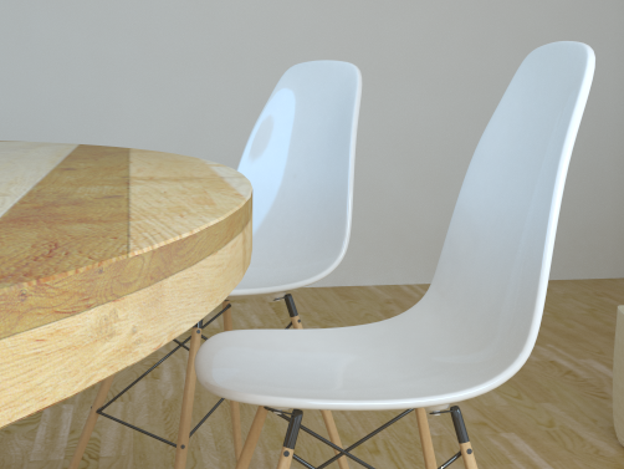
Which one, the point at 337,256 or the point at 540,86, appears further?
the point at 337,256

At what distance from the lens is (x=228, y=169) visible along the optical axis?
4.66ft

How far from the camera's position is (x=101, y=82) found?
458cm

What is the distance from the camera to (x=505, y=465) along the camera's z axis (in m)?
2.50

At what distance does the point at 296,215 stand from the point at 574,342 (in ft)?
5.69

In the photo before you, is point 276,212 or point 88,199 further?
point 276,212

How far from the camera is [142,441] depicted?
2709 mm

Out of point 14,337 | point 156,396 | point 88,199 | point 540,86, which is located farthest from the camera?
point 156,396

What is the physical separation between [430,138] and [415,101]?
179mm

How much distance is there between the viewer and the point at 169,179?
49.0 inches

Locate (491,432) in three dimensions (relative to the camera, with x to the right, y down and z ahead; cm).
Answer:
(44, 49, 275)

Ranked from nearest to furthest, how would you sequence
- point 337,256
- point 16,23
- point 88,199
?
1. point 88,199
2. point 337,256
3. point 16,23

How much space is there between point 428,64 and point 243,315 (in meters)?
1.42

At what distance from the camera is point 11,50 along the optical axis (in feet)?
14.8

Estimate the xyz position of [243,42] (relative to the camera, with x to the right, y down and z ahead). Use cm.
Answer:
(-29, -81, 465)

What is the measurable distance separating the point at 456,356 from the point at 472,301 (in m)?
0.10

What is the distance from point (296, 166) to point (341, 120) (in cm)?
16

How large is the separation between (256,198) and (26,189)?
4.31 feet

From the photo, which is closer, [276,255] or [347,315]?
[276,255]

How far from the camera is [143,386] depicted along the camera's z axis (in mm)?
3208

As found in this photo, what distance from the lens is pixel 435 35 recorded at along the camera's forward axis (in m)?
4.78

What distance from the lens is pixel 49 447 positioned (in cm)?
267

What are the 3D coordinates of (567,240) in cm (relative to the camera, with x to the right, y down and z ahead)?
(117, 3, 499)
